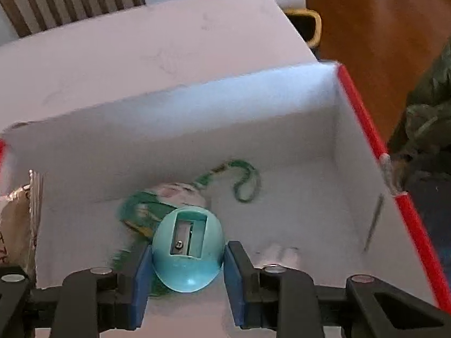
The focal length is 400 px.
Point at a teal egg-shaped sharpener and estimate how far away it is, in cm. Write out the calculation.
Location: (189, 237)
Edge pixels: (188, 206), (188, 292)
Size in the image = 292 − 206 = 86 px
Real size ≈ 3.2 cm
Distance from the camera = focal length × real size ÷ size in the image = 400 × 3.2 ÷ 86 = 14.9 cm
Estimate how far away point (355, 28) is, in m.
1.725
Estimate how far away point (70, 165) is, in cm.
33.4
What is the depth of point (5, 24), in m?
1.300
